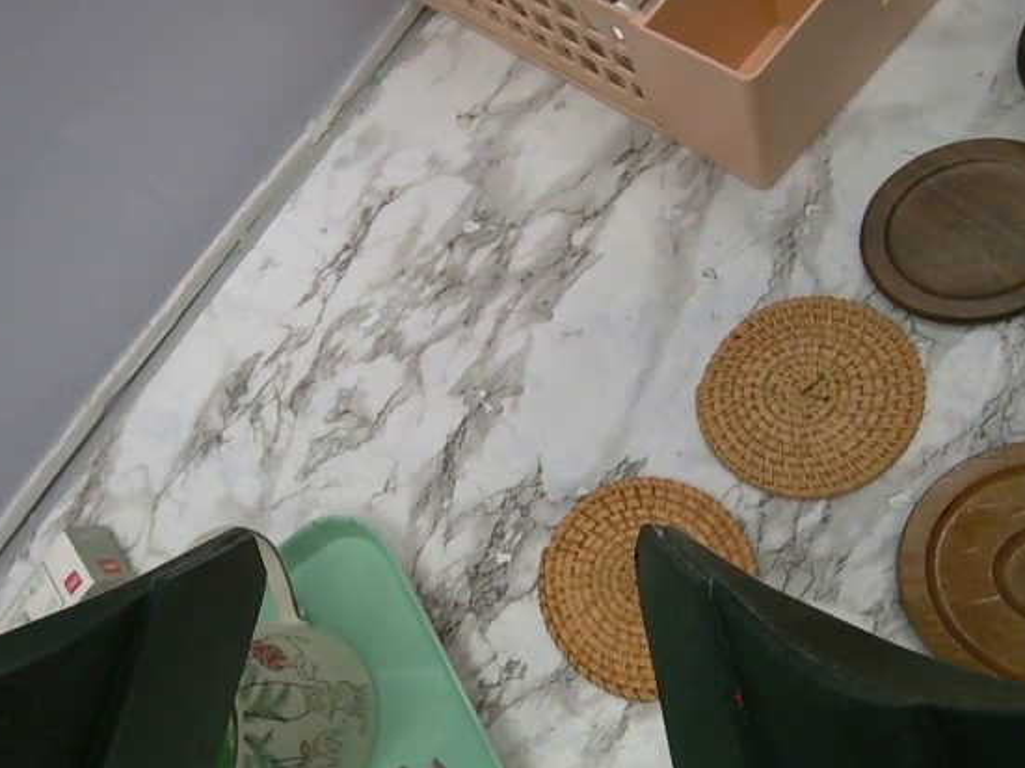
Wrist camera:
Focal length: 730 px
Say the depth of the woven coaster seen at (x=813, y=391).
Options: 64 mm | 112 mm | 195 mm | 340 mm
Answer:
340 mm
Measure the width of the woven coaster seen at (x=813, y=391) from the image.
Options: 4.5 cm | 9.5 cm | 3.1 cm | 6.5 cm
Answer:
9.5 cm
